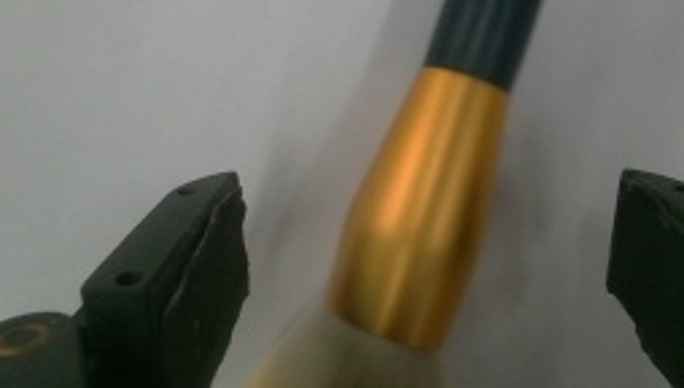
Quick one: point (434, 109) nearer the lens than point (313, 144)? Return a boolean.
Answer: true
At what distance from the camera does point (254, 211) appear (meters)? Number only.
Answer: 0.123
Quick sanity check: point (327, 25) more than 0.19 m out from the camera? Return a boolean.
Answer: false
